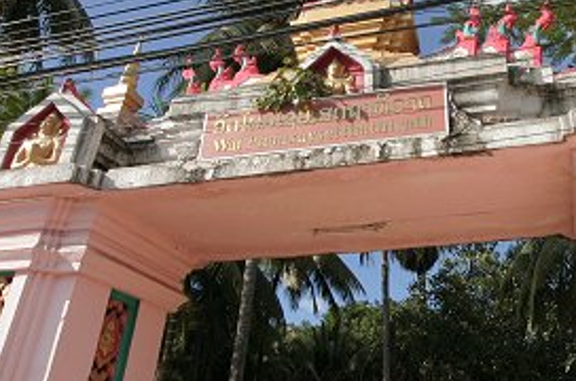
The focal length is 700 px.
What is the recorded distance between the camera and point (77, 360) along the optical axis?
16.3 ft

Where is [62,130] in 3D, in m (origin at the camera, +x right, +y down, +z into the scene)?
(-1.65, -0.46, 5.54)

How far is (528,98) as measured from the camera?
4618 millimetres

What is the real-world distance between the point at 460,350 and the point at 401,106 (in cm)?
1570

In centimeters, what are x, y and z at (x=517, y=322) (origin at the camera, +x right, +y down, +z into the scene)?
(647, 374, 1901)

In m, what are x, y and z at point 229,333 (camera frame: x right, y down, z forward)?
(-1.37, 3.57, 18.13)

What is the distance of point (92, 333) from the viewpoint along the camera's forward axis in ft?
16.8

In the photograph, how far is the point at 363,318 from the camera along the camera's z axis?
24.7m

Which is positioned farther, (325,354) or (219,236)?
(325,354)

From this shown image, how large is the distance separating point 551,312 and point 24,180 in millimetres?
14782

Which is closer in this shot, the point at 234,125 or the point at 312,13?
the point at 234,125

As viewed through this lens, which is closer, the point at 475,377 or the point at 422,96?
the point at 422,96

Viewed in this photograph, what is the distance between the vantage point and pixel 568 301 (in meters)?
15.4

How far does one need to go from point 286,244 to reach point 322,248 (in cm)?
30

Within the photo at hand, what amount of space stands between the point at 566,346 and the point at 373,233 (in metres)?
15.4

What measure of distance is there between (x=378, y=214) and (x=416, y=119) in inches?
35.4

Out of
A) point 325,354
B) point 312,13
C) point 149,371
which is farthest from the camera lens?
point 325,354

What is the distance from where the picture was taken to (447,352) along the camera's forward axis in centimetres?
1900

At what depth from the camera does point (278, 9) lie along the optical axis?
515 centimetres

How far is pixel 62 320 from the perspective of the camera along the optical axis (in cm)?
491

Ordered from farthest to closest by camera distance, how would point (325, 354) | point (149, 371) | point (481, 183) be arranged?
1. point (325, 354)
2. point (149, 371)
3. point (481, 183)

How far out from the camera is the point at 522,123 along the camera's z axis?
13.5 ft

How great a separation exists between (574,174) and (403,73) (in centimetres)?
152
